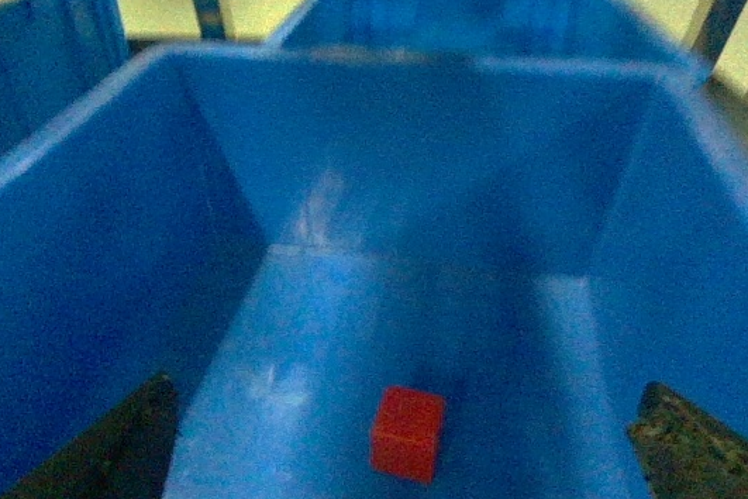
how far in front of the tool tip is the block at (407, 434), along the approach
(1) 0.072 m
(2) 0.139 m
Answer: (2)
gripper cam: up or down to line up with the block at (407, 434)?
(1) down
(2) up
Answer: (1)
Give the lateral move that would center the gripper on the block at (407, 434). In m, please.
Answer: right 0.016 m
